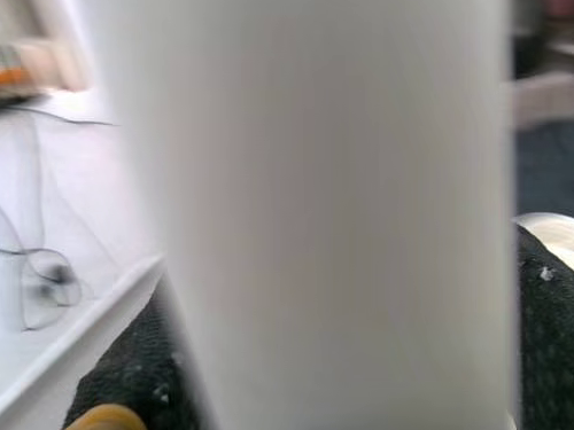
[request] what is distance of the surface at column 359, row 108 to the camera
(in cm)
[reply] Estimated at 5.7 centimeters.
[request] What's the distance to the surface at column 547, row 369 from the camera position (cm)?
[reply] About 6.3 centimeters from the camera.
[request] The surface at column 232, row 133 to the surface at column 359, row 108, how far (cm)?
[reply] Approximately 1.7 centimeters.
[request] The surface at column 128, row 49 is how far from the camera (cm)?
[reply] Roughly 6.2 centimeters.
